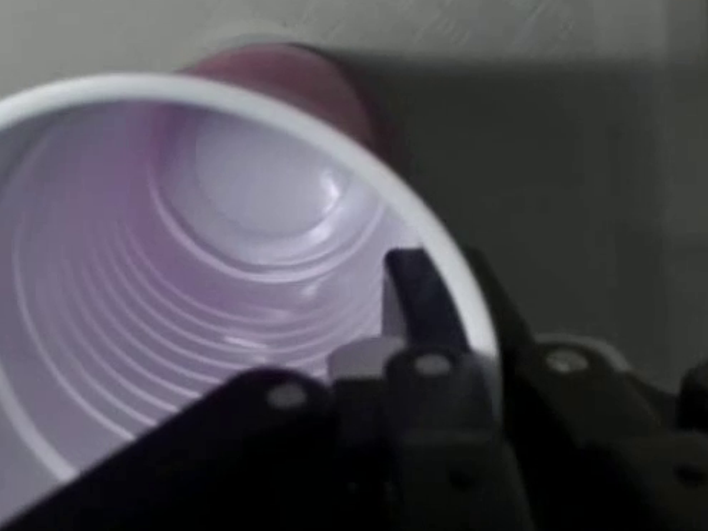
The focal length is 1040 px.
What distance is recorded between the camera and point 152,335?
0.695ft

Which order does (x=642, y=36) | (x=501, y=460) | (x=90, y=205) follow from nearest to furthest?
1. (x=501, y=460)
2. (x=90, y=205)
3. (x=642, y=36)

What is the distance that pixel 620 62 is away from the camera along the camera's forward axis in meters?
0.235

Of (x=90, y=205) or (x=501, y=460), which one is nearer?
(x=501, y=460)

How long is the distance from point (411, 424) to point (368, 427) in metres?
0.011

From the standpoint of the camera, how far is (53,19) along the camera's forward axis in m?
0.240

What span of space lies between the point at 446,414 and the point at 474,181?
0.141 metres

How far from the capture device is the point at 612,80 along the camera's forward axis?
0.781 feet

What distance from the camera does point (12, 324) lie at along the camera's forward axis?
0.603 feet

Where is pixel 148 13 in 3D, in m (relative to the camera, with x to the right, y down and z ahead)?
(-0.048, -0.059, 0.238)

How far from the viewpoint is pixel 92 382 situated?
197 mm

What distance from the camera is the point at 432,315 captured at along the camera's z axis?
14.2cm

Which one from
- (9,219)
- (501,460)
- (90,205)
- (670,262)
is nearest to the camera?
(501,460)

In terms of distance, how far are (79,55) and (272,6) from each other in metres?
0.048

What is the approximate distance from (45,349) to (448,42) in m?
0.113

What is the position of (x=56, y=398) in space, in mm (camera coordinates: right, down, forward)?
(-55, 25, 190)

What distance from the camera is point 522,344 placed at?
136 mm

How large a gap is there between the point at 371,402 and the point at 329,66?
129mm

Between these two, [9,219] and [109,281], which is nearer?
[9,219]

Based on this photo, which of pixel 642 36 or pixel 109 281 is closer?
pixel 109 281

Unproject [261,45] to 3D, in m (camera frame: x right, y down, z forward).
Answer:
(-0.022, -0.051, 0.240)

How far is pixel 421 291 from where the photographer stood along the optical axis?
14.7 centimetres

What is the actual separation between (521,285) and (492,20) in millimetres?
66
